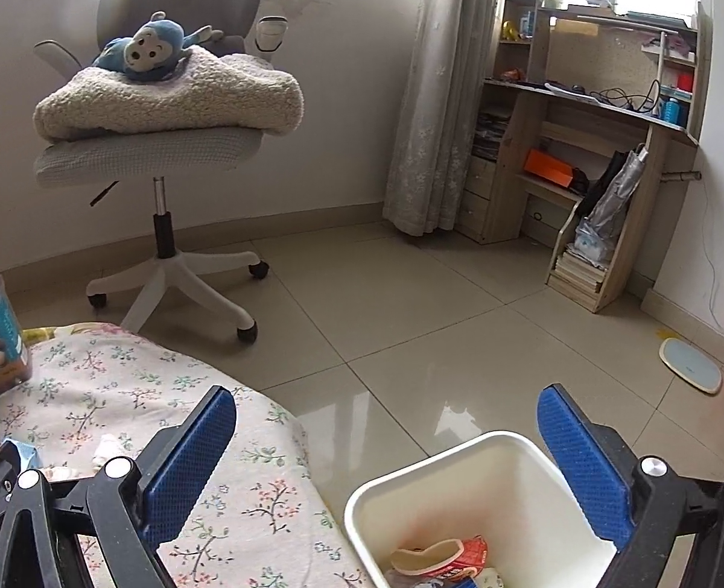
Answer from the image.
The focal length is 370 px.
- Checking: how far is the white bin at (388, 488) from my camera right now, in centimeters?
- 32.3 centimeters
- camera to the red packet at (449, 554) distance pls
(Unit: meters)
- 0.354 meters
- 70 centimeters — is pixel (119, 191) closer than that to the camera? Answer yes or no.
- no
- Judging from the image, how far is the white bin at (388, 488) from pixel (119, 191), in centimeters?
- 124.1 centimeters
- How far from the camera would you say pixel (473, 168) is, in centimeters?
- 146.3 centimeters
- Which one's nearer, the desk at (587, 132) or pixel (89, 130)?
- pixel (89, 130)
